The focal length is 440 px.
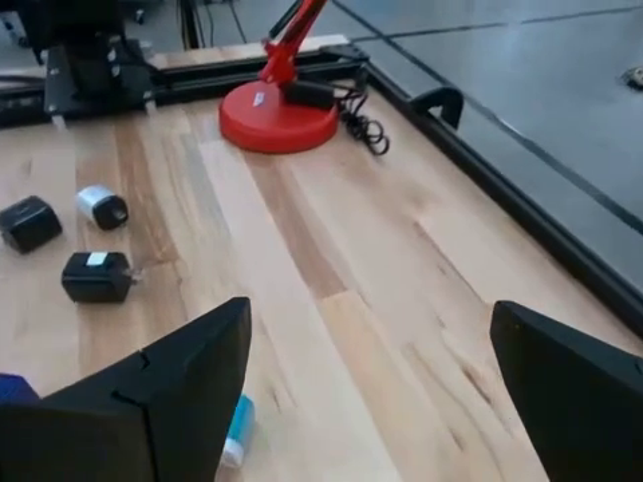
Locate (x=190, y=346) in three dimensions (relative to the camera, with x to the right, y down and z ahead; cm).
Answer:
(-2.3, 1.9, 7.8)

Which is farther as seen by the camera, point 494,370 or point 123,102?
point 123,102

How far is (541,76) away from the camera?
3.043 metres

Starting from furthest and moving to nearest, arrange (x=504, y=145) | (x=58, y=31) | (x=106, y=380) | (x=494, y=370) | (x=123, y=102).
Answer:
(x=504, y=145) > (x=123, y=102) > (x=58, y=31) > (x=494, y=370) > (x=106, y=380)

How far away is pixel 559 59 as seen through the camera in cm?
326.5

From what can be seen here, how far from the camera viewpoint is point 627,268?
1.749m

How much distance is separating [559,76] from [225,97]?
3244 millimetres

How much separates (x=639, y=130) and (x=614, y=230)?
1.067 m

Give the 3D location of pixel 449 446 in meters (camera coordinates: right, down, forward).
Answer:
(0.082, 0.131, 0.275)

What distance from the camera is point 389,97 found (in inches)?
23.96

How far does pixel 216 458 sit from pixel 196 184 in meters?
0.408

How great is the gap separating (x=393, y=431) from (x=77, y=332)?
24.1 centimetres

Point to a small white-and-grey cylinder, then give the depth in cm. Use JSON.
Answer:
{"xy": [102, 206], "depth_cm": 39.1}

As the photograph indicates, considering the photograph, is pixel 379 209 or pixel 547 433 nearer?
pixel 547 433

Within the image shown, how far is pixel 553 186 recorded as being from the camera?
7.014 feet

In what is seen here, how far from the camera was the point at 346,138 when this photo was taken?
539mm

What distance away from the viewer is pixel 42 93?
55.4 cm

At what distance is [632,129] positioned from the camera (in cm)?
256.4
